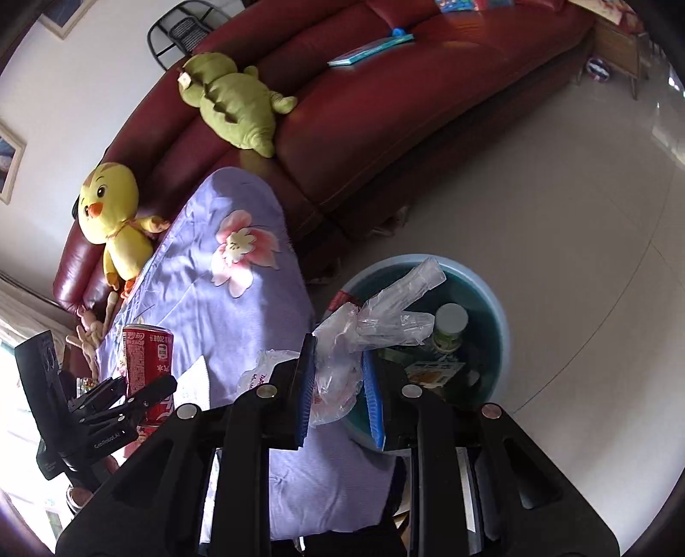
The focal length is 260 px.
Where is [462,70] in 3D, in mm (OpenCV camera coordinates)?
(324, -542, 473)

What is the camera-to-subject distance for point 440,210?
0.810 meters

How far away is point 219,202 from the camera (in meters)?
0.463

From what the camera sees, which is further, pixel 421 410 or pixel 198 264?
pixel 198 264

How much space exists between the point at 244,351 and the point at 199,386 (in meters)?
0.116

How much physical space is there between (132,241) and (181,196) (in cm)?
27.8

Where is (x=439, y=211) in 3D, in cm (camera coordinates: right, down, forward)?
(33.5, -21.7, 80.8)

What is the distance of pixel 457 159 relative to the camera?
2.196 ft

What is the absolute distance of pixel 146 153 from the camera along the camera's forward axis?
793mm

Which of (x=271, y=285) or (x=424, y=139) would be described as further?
(x=424, y=139)

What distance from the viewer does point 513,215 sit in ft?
2.191

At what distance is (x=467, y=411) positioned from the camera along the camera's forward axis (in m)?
0.068

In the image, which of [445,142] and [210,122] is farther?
[210,122]

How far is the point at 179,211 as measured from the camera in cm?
83.7

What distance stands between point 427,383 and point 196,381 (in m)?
0.336

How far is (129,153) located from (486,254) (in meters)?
1.391

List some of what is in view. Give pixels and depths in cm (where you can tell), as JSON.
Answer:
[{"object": "tablecloth", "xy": [240, 309], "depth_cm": 33.4}, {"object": "green plush toy", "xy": [231, 107], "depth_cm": 62.1}, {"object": "cola can", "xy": [148, 364], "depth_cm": 18.1}, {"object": "yellow plush chick", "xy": [114, 214]}, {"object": "dark red leather sofa", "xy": [385, 112], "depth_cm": 51.9}, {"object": "waste bin", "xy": [487, 337]}]

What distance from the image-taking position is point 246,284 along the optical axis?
0.343 m
